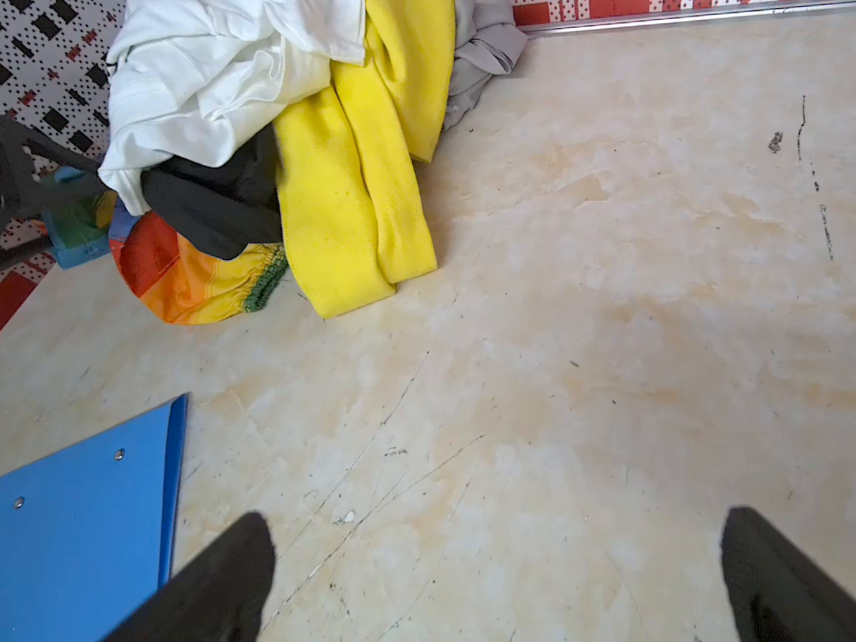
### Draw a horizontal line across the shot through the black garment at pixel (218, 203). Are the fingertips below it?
yes

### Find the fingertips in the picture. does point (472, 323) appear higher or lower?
higher

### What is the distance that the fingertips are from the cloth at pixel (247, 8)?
42.3 centimeters

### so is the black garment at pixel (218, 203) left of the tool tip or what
yes

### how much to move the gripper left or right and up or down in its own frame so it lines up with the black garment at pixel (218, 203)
20.6 centimeters left, then 3.5 centimeters down

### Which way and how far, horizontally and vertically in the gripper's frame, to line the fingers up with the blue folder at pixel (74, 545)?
29.8 centimeters left, then 22.9 centimeters down

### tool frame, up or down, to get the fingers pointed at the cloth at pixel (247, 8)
up

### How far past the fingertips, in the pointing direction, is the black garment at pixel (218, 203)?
28.2 centimeters

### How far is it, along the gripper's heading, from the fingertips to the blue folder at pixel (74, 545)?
16.3 centimeters

